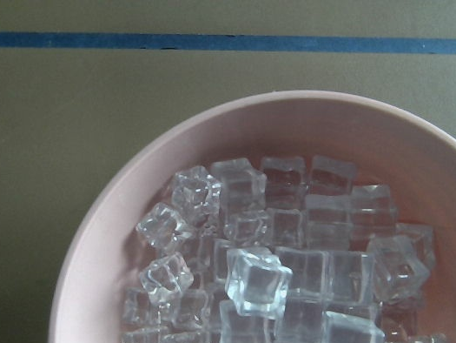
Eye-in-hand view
**How much is the width of the ice @ [168, 276]?**
about 0.9 inches

